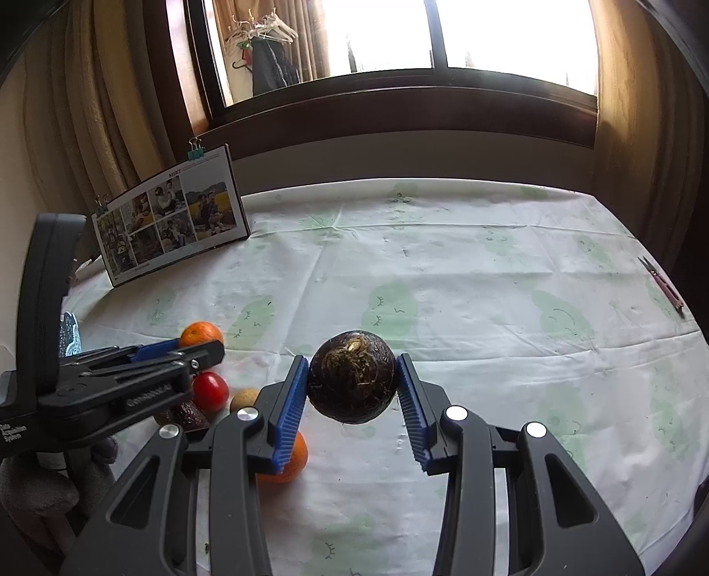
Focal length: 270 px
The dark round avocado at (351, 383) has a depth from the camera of 10 centimeters.
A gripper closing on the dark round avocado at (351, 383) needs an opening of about 4 centimeters.
